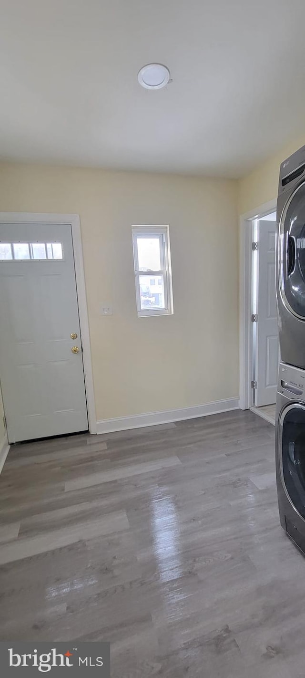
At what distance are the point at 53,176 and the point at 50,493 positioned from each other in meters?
2.60

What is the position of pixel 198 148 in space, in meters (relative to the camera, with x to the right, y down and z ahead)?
(0.37, -1.54, 2.23)

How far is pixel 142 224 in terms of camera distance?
8.82 feet

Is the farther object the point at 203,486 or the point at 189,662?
the point at 203,486

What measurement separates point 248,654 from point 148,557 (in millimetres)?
565

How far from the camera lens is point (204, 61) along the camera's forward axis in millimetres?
1397

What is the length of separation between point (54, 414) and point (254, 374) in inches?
88.5

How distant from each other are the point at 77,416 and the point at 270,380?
221cm

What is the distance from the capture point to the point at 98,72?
1431 millimetres

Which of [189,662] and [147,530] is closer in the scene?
[189,662]

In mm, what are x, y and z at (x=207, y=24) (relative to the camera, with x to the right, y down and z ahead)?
(240, -1378, 1207)

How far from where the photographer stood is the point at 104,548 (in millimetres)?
1525

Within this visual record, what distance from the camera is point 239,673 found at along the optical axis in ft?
3.25

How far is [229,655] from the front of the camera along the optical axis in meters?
1.04

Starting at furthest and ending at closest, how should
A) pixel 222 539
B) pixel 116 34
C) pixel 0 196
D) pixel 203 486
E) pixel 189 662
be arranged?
1. pixel 0 196
2. pixel 203 486
3. pixel 222 539
4. pixel 116 34
5. pixel 189 662

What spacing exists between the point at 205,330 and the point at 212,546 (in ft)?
6.53

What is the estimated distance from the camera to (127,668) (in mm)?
1018

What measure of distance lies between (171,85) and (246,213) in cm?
157

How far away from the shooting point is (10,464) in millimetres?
2373

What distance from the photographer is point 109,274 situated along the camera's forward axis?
2.67 meters

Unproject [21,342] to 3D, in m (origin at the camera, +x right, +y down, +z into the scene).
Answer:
(-1.23, 0.04, 2.58)

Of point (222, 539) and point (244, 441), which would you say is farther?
point (244, 441)

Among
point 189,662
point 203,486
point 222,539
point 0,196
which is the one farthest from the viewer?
point 0,196
